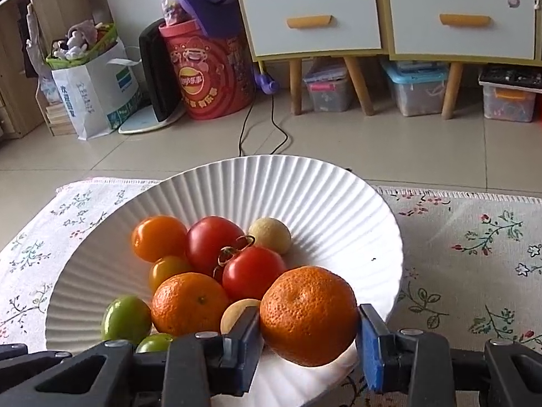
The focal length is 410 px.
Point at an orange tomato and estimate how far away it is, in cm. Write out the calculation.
Location: (158, 237)
Edge pixels: (154, 216), (163, 257)
Size in pixels = √((163 − 154)² + (257 − 216)²) = 42 px
Physical size ≈ 2.5 cm
Depth = focal length × physical size ÷ size in pixels = 410 × 2.5 ÷ 42 = 24.4 cm
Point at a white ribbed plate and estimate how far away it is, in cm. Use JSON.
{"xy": [343, 227], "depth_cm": 22.8}
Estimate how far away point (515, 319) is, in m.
0.192
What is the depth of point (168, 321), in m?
0.184
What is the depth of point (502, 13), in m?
0.763
